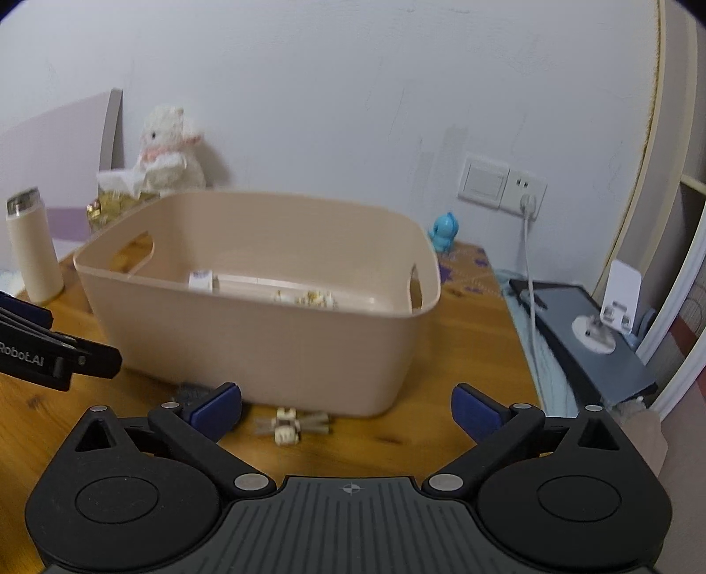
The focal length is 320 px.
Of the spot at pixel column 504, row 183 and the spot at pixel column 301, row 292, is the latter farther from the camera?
No
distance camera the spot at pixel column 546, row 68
It's about 40.5 cm away.
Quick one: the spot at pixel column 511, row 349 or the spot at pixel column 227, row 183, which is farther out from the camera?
The spot at pixel column 227, row 183 is the more distant one.
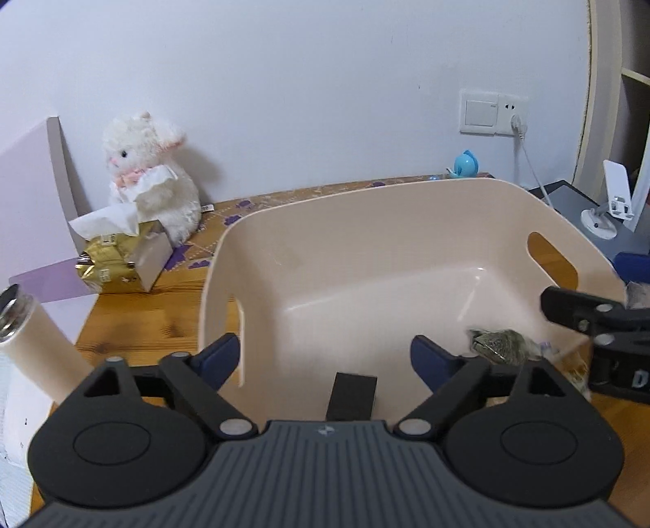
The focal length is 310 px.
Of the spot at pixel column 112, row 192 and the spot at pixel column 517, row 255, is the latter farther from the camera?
No
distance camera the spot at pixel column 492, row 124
It's about 51.1 cm away.
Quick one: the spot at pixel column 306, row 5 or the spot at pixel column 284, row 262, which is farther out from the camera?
The spot at pixel column 306, row 5 is the more distant one.
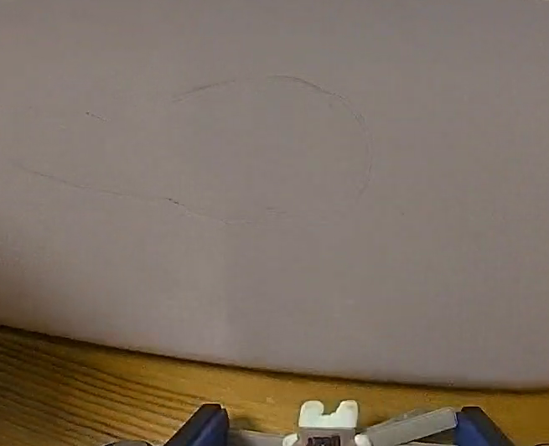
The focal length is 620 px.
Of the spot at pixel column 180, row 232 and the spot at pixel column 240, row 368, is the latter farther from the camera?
Yes
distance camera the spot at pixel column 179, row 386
It's about 18.1 cm away.
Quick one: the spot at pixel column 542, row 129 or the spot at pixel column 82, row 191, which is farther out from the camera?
The spot at pixel column 82, row 191 is the more distant one.
